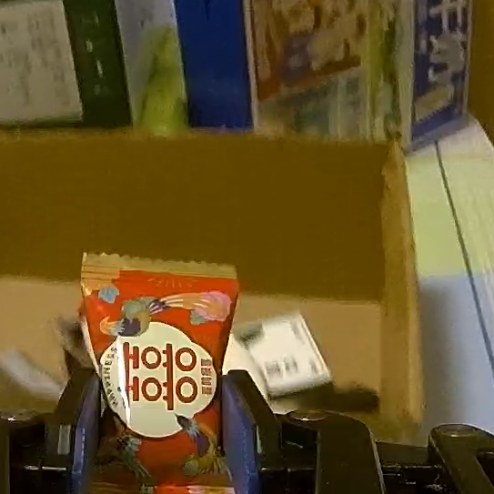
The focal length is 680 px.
Keeping the cardboard box located at (325, 22) where it is, which way must the white round label be moved to reach it, right or left?
=> right
With respect to the picture, does the white round label head down or up to reach the cardboard box located at (325, 22)?
=> up
Okay, so there's the red snack packet. Is the cardboard box located at (325, 22) closer to the camera than that, or farther?
=> farther
With fingers that open to 0.5 inches, is the white round label narrow enough for the gripper to close around it?
=> no
If the robot picked up the cardboard box located at (325, 22), would it need to carry it left or right to reach the red snack packet?
=> left
Relative to the white round label, is the cardboard box located at (325, 22) closer to or farther from the camera?
=> farther
